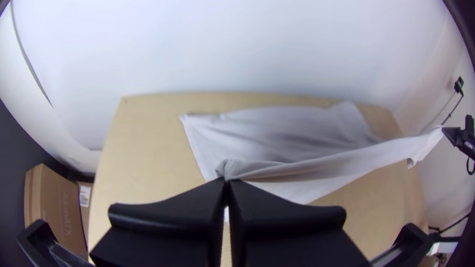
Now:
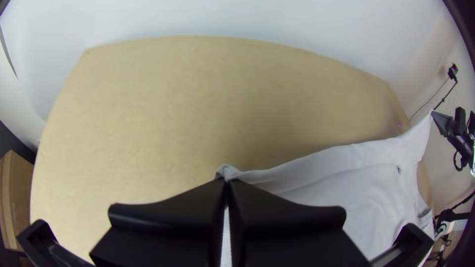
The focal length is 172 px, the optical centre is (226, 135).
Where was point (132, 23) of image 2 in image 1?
[162, 79]
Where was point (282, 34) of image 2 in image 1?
[287, 83]
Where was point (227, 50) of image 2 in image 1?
[240, 107]
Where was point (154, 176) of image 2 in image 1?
hidden
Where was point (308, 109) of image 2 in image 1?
[299, 157]
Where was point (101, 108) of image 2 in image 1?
[149, 156]
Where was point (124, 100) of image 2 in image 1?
[166, 152]
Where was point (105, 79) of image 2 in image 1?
[147, 131]
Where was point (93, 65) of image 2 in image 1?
[133, 114]
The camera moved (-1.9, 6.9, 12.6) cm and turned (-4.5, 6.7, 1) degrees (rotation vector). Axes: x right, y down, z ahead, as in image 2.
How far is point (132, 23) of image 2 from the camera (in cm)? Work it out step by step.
Match in image 1: (162, 79)
Lens distortion: too large to triangulate
Estimated depth ≈ 29.1 cm
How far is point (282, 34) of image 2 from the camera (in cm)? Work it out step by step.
Match in image 1: (287, 83)
Lens distortion: too large to triangulate
Estimated depth ≈ 40.3 cm
